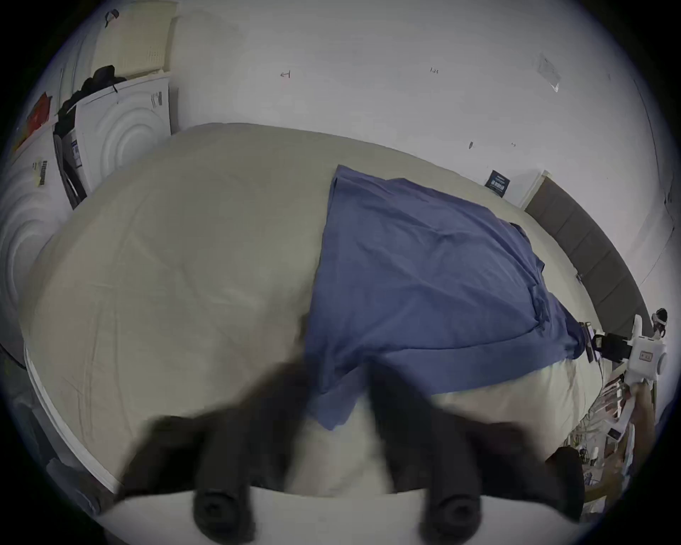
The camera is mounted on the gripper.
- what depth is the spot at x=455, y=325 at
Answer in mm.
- 196mm
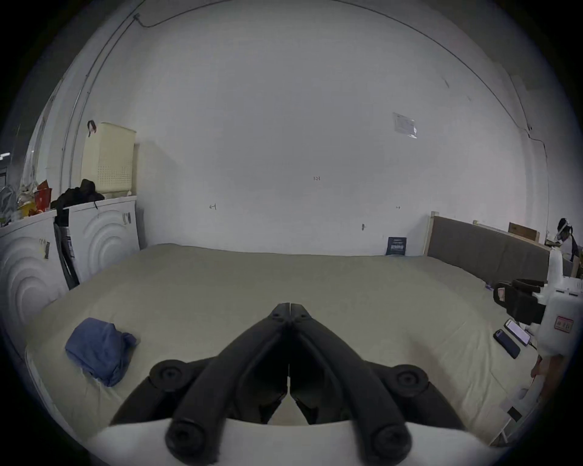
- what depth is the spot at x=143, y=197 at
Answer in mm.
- 955mm
